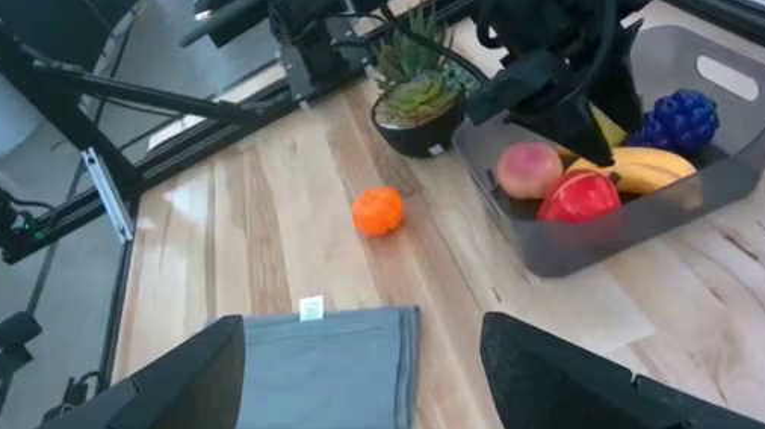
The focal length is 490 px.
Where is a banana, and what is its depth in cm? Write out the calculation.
Position in the image: (644, 165)
Edge pixels: (630, 147), (630, 192)
Size in pixels = 192 - 147 = 45 px
Actual size ~ 3.6 cm
Depth = focal length * actual size / size in pixels = 490 * 3.6 / 45 = 39.2 cm
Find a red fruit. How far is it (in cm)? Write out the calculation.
Position in the image: (576, 197)
Edge pixels: (579, 171), (579, 221)
Size in pixels = 221 - 171 = 50 px
Actual size ~ 3.9 cm
Depth = focal length * actual size / size in pixels = 490 * 3.9 / 50 = 38.2 cm
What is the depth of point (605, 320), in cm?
35.1
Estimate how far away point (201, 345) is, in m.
0.09
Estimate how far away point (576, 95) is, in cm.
31.8
